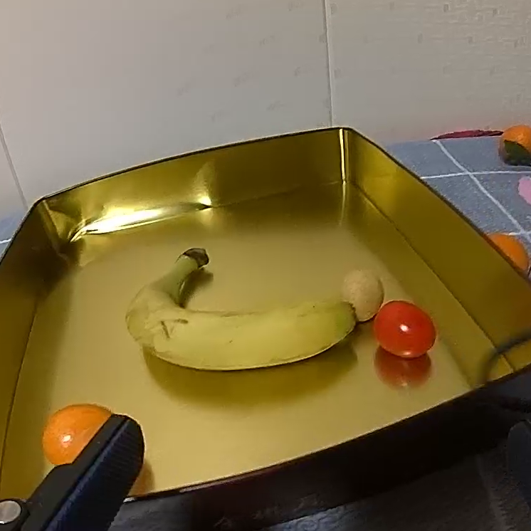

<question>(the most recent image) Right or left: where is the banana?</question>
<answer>left</answer>
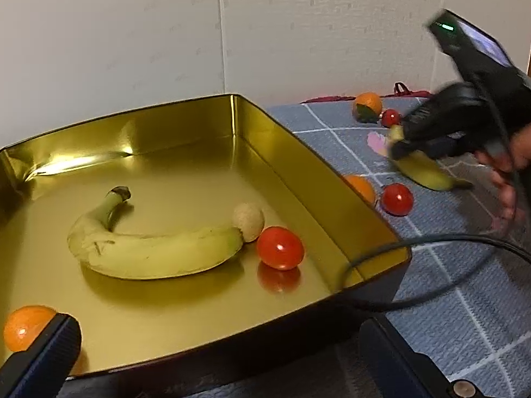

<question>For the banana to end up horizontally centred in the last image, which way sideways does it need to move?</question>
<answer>right</answer>
